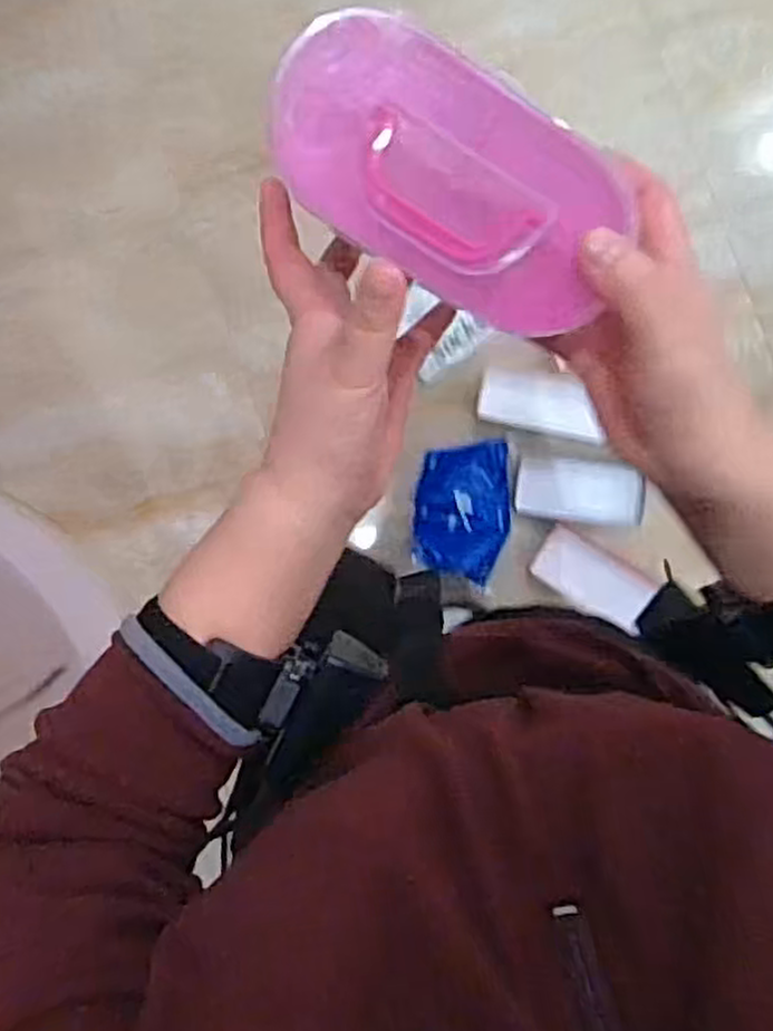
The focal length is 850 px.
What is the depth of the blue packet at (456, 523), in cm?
132.9
